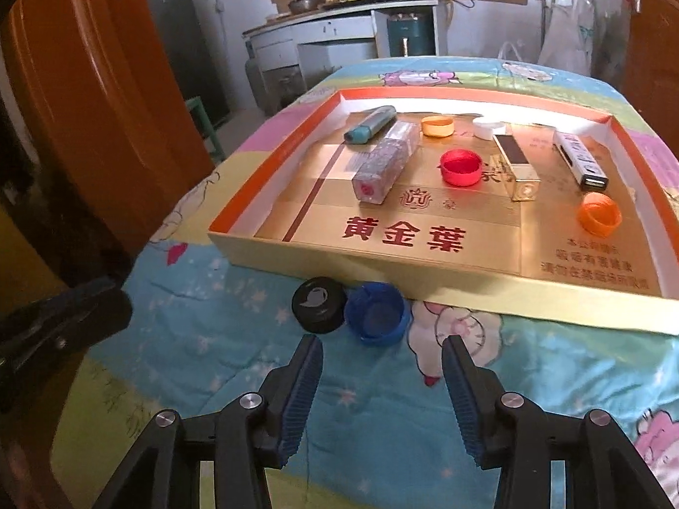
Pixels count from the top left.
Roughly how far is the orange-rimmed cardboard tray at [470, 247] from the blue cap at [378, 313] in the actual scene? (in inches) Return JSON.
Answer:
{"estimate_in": 3}
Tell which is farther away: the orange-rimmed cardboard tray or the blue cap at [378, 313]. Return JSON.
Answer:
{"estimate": "orange-rimmed cardboard tray"}
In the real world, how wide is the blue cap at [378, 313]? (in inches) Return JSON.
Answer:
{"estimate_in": 1}
